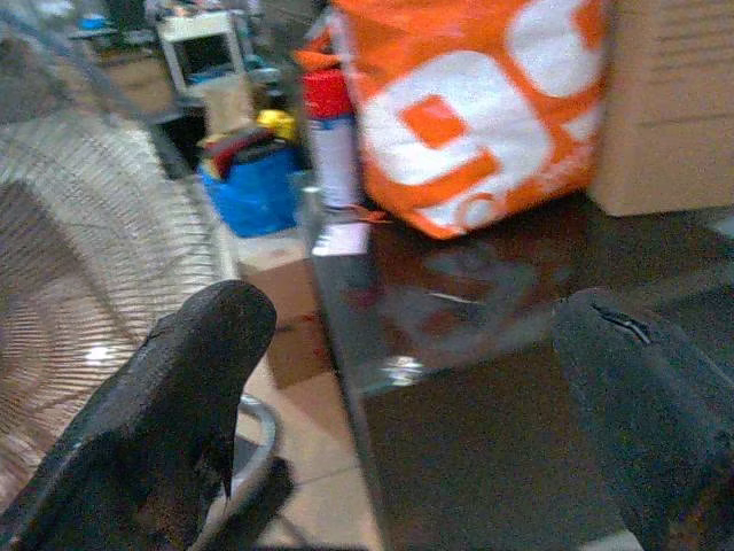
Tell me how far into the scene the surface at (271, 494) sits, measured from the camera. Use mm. 495 millimeters
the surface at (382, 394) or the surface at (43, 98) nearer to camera the surface at (43, 98)
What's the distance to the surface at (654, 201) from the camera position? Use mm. 571 millimeters
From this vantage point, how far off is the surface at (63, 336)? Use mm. 325 millimeters
